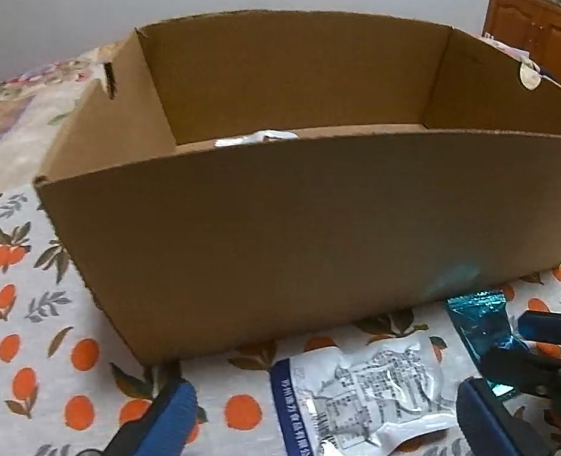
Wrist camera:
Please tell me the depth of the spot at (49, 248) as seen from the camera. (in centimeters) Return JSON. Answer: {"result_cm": 25.2}
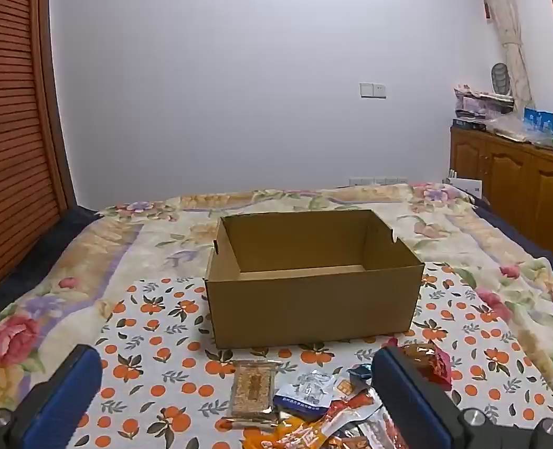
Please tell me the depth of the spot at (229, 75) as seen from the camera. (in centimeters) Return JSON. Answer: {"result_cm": 174.5}
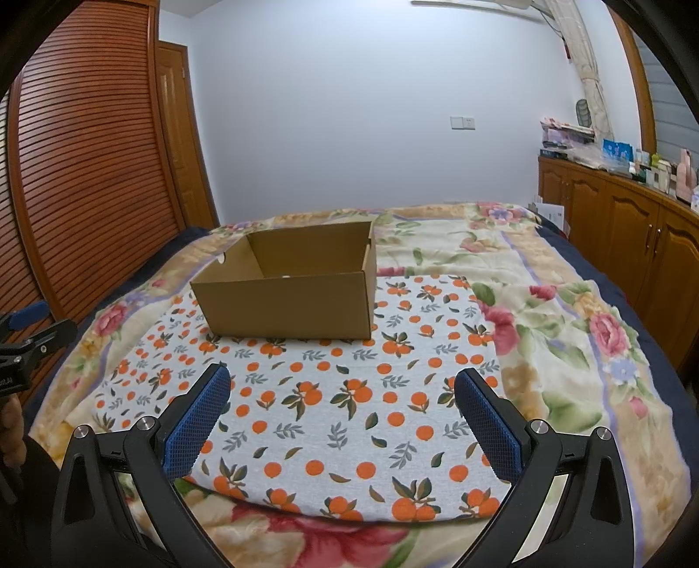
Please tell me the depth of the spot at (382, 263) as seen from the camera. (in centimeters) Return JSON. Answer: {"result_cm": 70.7}
